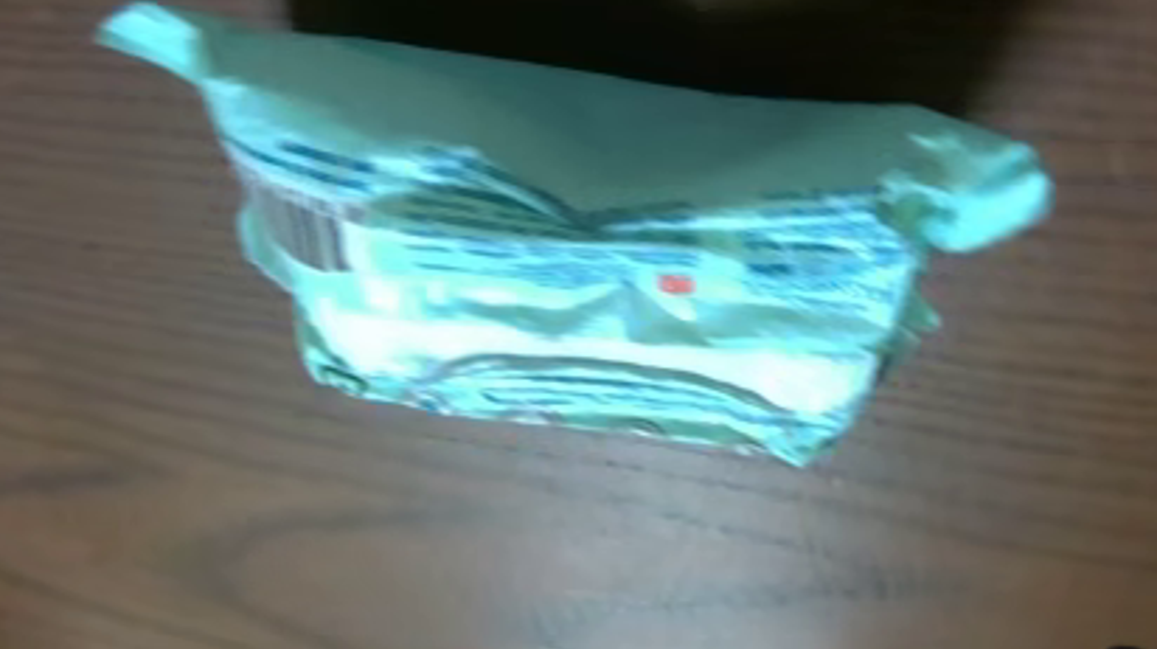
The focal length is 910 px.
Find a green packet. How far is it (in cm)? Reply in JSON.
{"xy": [585, 251], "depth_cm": 12.6}
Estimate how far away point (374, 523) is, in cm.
23.0
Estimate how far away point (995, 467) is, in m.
0.182
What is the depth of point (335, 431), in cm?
21.1
